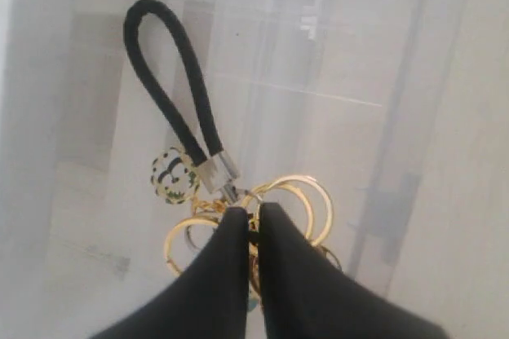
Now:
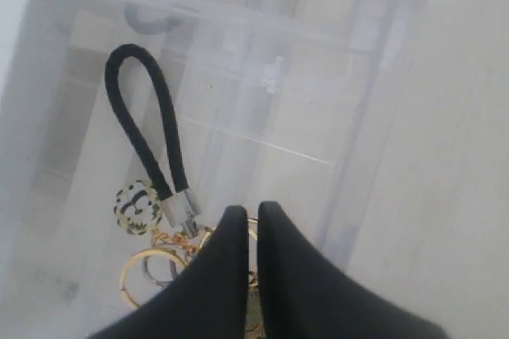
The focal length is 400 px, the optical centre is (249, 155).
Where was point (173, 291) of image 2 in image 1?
on the gripper
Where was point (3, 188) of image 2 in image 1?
[22, 165]
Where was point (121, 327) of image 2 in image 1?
on the gripper
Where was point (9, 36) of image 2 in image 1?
out of view
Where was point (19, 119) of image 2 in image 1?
[27, 89]
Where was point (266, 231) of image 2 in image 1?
on the gripper
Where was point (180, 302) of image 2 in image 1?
on the gripper
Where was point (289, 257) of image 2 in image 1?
on the gripper
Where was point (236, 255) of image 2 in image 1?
on the gripper
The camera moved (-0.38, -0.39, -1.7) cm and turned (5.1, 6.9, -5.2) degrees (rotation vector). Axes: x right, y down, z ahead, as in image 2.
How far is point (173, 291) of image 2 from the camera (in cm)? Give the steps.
Same point in image 1: it moves with the camera, so can't triangulate
Estimated depth ≈ 7.5 cm
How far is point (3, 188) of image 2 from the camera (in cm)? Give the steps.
Same point in image 1: (22, 165)
Lens distortion: small
Corrected for the turn = (22, 165) rotated by (-5.1, -6.9, 5.2) degrees = (-49, 178)
Shift in x = -49 - 3 = -52 px
Pixels from centre = -49 - 249 = -298 px
Depth = (focal length * move right - pixels from centre * move ahead) / shift = (400 * (-0.38) - (-298) * (-1.7)) / (-52) = (-152 - 506.6) / (-52) = -658.6 / (-52) = 12.7 cm
